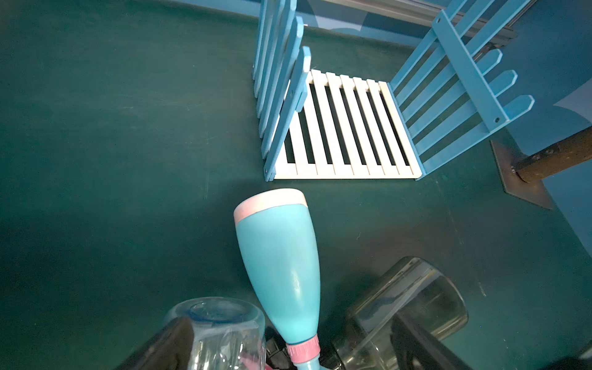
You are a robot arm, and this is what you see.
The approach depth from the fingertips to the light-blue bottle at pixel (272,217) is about 0.104 m.
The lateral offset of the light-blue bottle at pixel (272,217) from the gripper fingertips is 0.019 m to the left.
